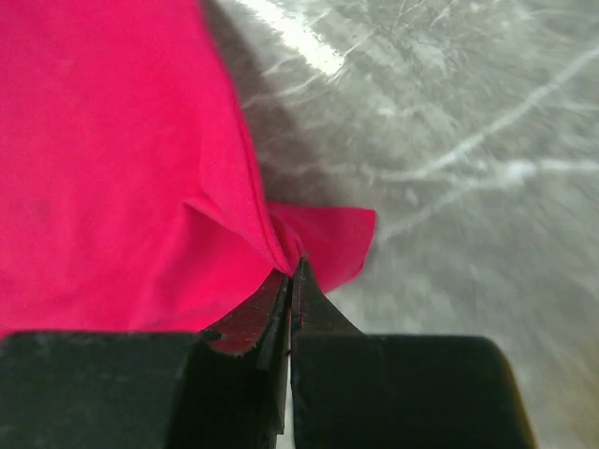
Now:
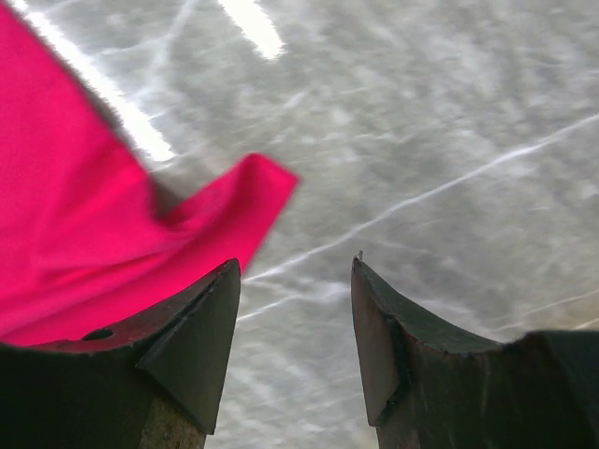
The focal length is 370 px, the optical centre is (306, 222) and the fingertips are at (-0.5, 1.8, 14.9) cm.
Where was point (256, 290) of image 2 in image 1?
[428, 185]
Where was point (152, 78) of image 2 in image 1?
out of view
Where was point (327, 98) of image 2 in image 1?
out of view
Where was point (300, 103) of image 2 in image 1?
out of view
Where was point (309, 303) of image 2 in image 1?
[488, 191]
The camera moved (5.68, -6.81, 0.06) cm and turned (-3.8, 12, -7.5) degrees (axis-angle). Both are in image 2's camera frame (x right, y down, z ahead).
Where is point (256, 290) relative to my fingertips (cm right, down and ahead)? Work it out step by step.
In image 1: (428, 185)
Lens distortion: small
Without the rotation = (428, 185) rotated by (3.8, -12, 7.5) degrees = (352, 173)
Shift in y = 173 − 290 = -117 px
Pixels from centre = 173 − 222 = -49 px
Depth = (focal length × move down − pixels from centre × move ahead) ÷ shift = (370 × (-6.81) − (-49) × 0.06) ÷ (-117) = (-2519.7 − (-2.94)) ÷ (-117) = -2516.76 ÷ (-117) = 21.5 cm
Right of the camera = (x − centre x) × depth ÷ focal length = (256 − 306) × 21.5 ÷ 370 = -2.9 cm
Down from the camera = (y − centre y) × depth ÷ focal length = (290 − 222) × 21.5 ÷ 370 = 4.0 cm
From the fingertips = (right, down, depth) − fingertips = (-2.9, 4.0, 21.5) − (-0.5, 1.8, 14.9) = (-2.4, 2.2, 6.6) cm
Would closing now pinch that exact spot? no
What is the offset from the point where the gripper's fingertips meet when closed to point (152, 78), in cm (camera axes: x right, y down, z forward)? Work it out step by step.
In image 1: out of view, so can't triangulate
Estimated depth ≈ 18.0 cm
Right of the camera = (x − centre x) × depth ÷ focal length = (152 − 306) × 18.0 ÷ 370 = -7.5 cm
Down from the camera = (y − centre y) × depth ÷ focal length = (78 − 222) × 18.0 ÷ 370 = -7.0 cm
From the fingertips = (right, down, depth) − fingertips = (-7.5, -7.0, 18.0) − (-0.5, 1.8, 14.9) = (-7.0, -8.8, 3.1) cm
Would closing now pinch that exact spot? no
